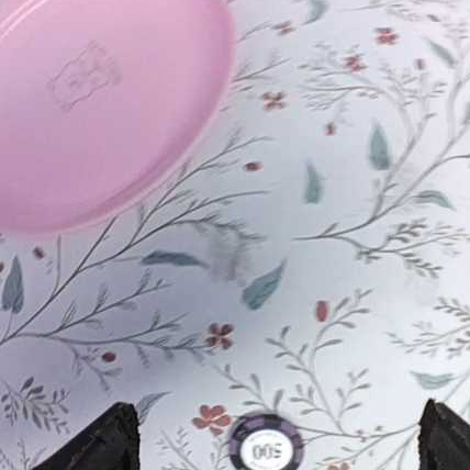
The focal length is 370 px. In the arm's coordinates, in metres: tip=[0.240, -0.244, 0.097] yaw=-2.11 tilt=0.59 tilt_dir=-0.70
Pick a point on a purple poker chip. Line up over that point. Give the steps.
Purple poker chip: at (265, 441)
Going straight down, the gripper lands at: (261, 361)
Offset right in the picture ≈ 0.002 m
Offset up in the picture ≈ -0.046 m
Picture right, in the arm's axes = (cos(yaw), sin(yaw)) = (cos(-2.11), sin(-2.11)) = (-0.513, -0.858)
Picture up, in the arm's axes = (-sin(yaw), cos(yaw)) = (0.858, -0.513)
Move = offset right × picture right + offset up × picture up = 0.002 × (-0.513, -0.858) + (-0.046) × (0.858, -0.513) = (-0.040, 0.022) m
Goal = tip + move = (0.240, -0.244) + (-0.040, 0.022) = (0.200, -0.222) m
Length of the move = √((-0.040)² + 0.022²) = 0.046 m
Lined up to begin with (within 0.02 m)? 0.046 ≥ 0.02, so no
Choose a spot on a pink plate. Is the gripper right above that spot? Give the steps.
Pink plate: at (85, 87)
Going straight down, the gripper lands at: (261, 361)
Offset right in the picture ≈ -0.106 m
Offset up in the picture ≈ 0.153 m
Picture right, in the arm's axes = (cos(yaw), sin(yaw)) = (cos(-2.11), sin(-2.11)) = (-0.513, -0.858)
Picture up, in the arm's axes = (-sin(yaw), cos(yaw)) = (0.858, -0.513)
Move = offset right × picture right + offset up × picture up = -0.106 × (-0.513, -0.858) + 0.153 × (0.858, -0.513) = (0.186, 0.012) m
Goal = tip + move = (0.240, -0.244) + (0.186, 0.012) = (0.426, -0.232) m
Length of the move = √(0.186² + 0.012²) = 0.186 m
Lined up (within 0.02 m)? 0.186 ≥ 0.02, so no
